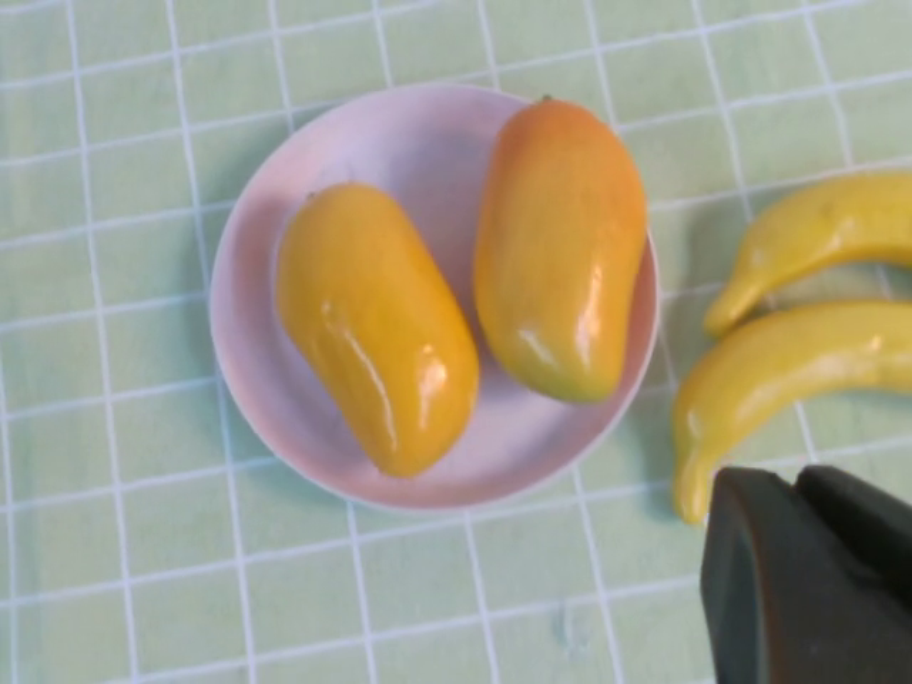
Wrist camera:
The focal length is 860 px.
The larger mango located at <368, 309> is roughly 63 millimetres across.
